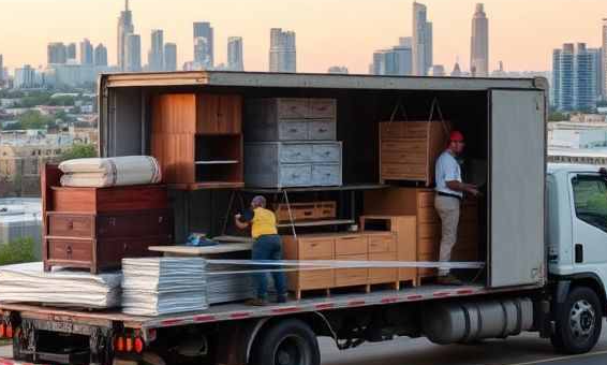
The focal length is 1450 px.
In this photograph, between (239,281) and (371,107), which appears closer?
(239,281)

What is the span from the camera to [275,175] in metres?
16.2

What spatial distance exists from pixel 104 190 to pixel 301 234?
10.4ft

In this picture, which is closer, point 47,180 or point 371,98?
point 47,180

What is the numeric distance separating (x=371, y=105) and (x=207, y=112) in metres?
3.67

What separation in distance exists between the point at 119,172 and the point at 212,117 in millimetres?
1435

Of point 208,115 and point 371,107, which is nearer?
point 208,115

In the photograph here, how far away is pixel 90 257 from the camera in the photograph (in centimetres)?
1447

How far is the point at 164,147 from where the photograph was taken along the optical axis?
1578 centimetres

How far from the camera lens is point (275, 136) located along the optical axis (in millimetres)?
16281

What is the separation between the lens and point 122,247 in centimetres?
1471

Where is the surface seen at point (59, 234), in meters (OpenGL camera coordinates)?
(-2.50, -0.53, -14.87)

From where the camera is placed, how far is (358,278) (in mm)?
16288

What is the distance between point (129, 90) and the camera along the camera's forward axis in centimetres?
1593

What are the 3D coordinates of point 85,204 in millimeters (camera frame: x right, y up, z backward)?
(-2202, -222, -14643)

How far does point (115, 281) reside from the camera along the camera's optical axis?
14.2 m

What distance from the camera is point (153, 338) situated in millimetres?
13751

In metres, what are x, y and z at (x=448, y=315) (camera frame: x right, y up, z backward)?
(1.70, -1.55, -17.07)

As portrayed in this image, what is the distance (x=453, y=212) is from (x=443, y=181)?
1.25 feet

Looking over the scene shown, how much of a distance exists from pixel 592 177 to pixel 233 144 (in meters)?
5.34

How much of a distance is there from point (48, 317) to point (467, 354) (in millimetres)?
6203
